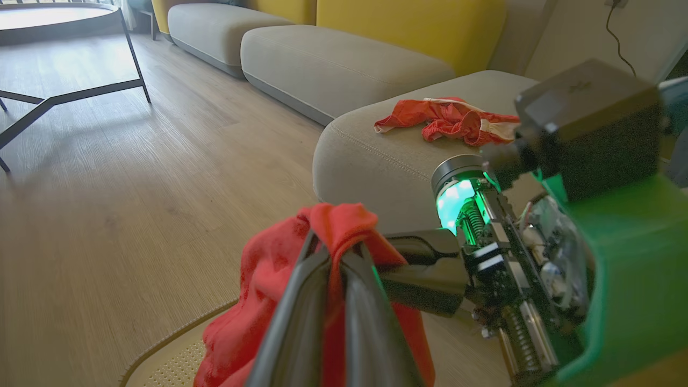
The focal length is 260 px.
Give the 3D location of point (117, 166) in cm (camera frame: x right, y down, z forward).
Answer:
(-85.4, -6.8, 97.9)

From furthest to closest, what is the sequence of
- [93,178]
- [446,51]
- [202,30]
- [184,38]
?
[184,38] → [202,30] → [446,51] → [93,178]

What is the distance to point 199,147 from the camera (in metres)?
1.133

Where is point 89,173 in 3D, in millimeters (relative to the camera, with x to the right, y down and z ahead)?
(-923, -39, 930)

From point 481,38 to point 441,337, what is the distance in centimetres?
130.0

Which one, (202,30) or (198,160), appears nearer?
(198,160)

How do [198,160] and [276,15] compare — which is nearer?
[198,160]

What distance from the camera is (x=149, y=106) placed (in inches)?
54.41

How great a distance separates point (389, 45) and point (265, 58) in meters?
0.663

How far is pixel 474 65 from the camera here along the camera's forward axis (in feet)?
4.297

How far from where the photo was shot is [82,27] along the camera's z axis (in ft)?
2.826

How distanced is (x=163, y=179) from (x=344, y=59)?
33.71 inches

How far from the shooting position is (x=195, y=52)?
2.026 meters

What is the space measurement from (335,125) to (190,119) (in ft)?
3.263

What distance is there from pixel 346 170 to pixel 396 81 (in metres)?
0.532

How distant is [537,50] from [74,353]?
2.201 metres

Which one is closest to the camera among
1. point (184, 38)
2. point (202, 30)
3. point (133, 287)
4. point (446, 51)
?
point (133, 287)

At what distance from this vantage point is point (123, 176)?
940mm

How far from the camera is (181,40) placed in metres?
2.080

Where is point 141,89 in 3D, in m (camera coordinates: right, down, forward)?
(-1.199, -0.575, 1.543)

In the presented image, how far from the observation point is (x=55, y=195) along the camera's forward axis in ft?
2.737

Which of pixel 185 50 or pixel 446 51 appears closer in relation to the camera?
pixel 446 51

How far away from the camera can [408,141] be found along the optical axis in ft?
1.881
